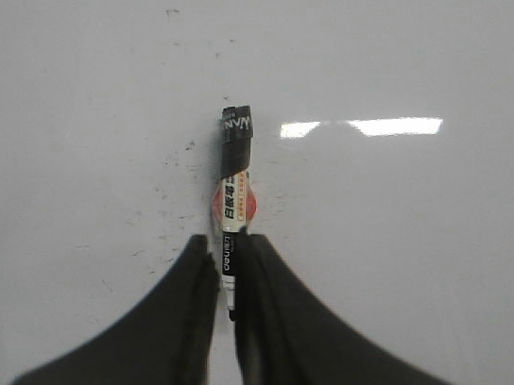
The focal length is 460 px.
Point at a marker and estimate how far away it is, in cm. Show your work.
Pixel: (233, 205)
Edge pixels: (213, 213), (254, 213)
Span in the image = 254 - 213 = 41 px
Real span: about 2.8 cm
Depth = focal length * real span / span in the image = 460 * 2.8 / 41 = 31.4 cm
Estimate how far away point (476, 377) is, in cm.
32.1
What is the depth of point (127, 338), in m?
0.064
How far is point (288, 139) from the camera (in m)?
0.321
